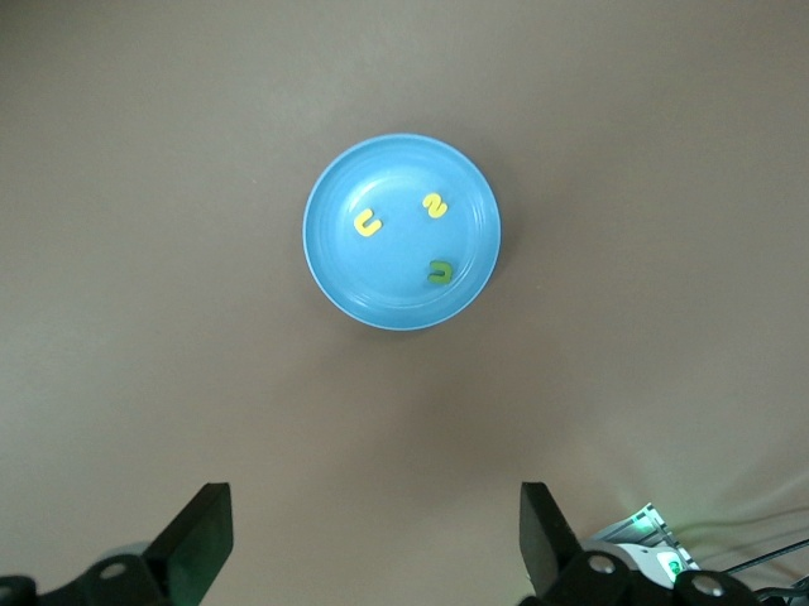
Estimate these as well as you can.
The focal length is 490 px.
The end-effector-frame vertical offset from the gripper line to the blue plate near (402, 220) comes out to 12.3 cm up.
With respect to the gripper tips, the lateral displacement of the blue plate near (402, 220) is 0.4 cm right.
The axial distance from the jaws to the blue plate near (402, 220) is 35.3 cm.
